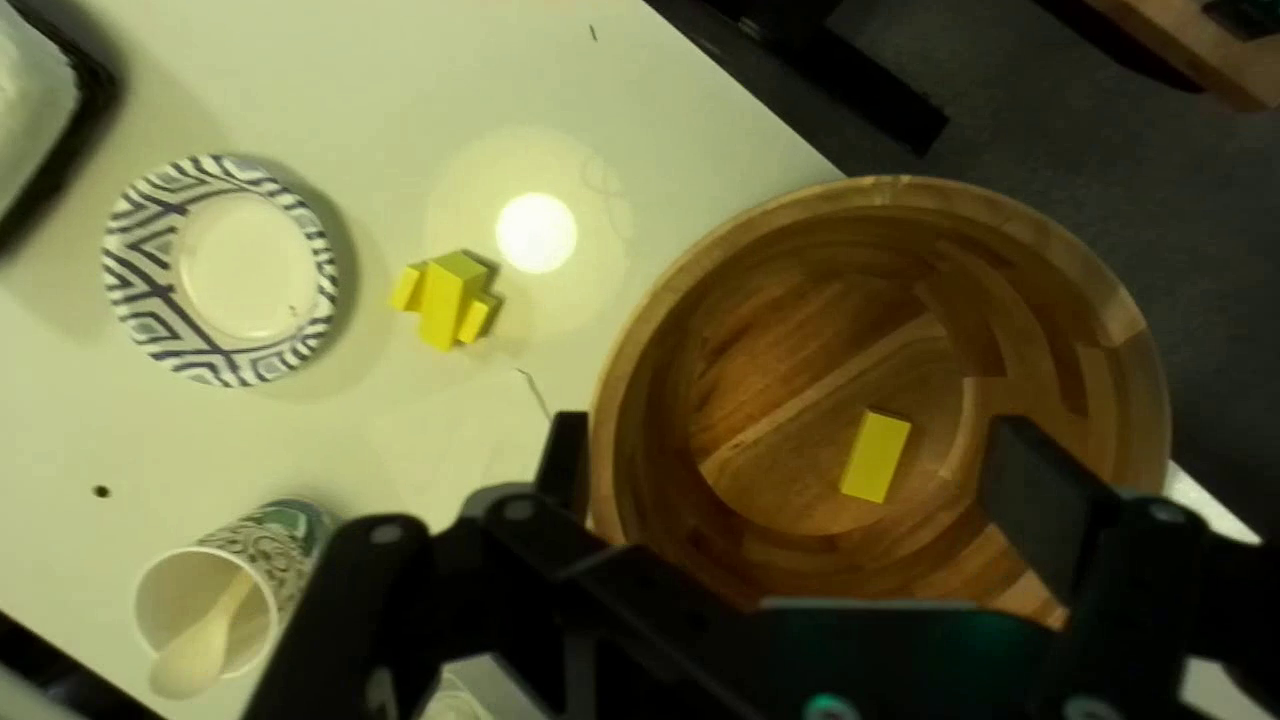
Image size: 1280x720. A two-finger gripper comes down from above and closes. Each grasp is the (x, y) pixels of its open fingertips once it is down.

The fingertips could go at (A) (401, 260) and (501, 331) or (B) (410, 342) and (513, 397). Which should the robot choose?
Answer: A

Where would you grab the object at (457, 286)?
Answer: [[421, 243], [479, 351]]

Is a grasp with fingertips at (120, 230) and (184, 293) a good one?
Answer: No

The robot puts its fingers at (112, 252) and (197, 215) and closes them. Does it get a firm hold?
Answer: No

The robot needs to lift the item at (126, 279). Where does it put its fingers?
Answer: [[205, 143], [225, 212]]

